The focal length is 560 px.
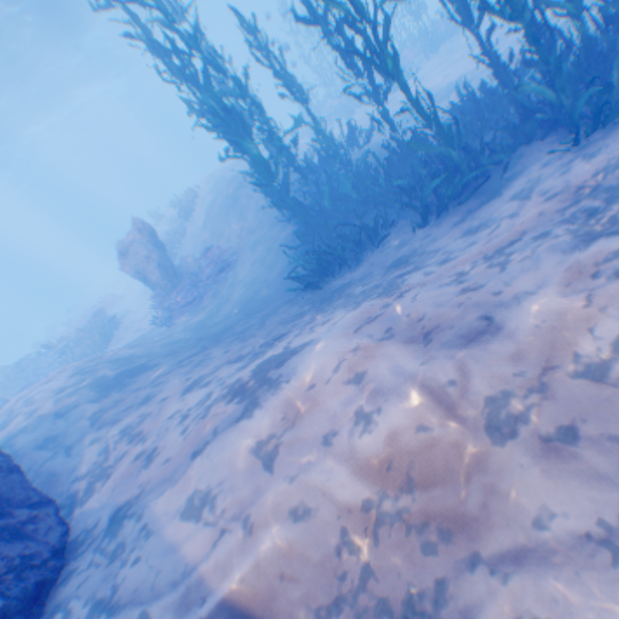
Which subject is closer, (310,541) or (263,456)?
(310,541)

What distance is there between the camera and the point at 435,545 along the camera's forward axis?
3904mm

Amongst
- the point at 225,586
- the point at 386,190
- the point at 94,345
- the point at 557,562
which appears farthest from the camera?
the point at 94,345

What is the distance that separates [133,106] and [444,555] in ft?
282

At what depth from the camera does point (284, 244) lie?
14260mm

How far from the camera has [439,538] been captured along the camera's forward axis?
3916 mm

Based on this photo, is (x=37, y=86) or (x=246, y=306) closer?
(x=246, y=306)

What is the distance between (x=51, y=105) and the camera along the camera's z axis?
163ft

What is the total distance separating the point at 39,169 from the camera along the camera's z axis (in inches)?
2834

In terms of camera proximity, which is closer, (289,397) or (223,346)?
(289,397)

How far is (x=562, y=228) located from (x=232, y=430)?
423 cm

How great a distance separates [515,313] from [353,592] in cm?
269

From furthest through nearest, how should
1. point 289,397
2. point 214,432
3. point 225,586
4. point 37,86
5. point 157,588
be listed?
point 37,86 > point 214,432 > point 289,397 > point 157,588 > point 225,586

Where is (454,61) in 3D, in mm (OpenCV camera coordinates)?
(5691, -9421, 21652)

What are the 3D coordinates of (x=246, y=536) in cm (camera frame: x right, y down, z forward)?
(-53, 197, 478)

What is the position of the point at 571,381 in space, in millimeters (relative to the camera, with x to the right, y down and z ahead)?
(2046, 566, 4065)

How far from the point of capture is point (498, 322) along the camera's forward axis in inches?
190

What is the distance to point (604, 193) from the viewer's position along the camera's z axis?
6.35 meters

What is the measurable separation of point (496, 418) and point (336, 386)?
1.60 m

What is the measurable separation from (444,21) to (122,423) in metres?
28.1

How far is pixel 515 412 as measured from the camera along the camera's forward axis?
4.13m

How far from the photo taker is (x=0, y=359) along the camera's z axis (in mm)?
68968

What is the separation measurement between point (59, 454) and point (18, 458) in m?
1.07
